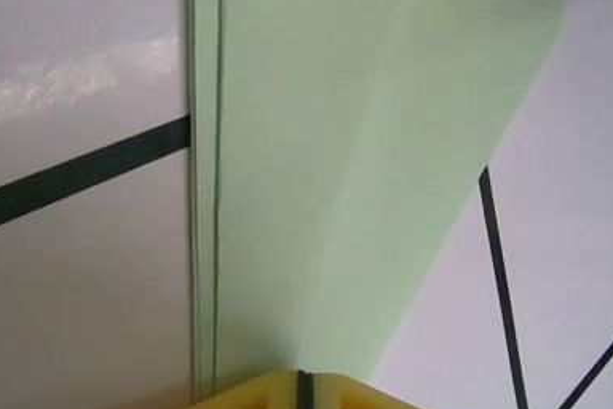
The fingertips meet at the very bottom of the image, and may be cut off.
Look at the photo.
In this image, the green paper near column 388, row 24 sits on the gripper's right.
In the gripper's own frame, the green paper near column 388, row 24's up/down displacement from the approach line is 4.8 centimeters up.
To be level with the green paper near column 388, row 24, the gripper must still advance 3.9 centimeters.
